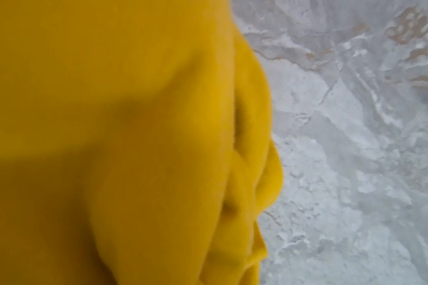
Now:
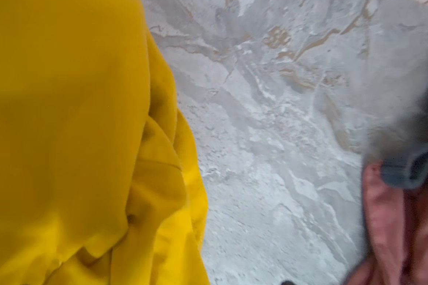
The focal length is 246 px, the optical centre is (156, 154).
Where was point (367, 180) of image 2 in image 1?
out of view
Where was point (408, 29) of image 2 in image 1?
out of view
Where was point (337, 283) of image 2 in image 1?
out of view
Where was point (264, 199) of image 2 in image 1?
[377, 281]
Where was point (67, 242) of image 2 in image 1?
out of view
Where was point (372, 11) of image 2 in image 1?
out of view
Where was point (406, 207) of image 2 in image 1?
out of view
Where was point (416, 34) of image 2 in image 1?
out of view
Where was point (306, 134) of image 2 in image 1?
out of view
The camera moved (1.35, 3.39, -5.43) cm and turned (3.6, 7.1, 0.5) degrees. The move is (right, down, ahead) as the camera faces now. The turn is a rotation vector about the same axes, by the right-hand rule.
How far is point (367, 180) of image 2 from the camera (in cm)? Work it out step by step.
In image 1: out of view, so can't triangulate
Depth ≈ 20.2 cm
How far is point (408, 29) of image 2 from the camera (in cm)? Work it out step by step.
In image 1: out of view, so can't triangulate
Depth ≈ 22.8 cm
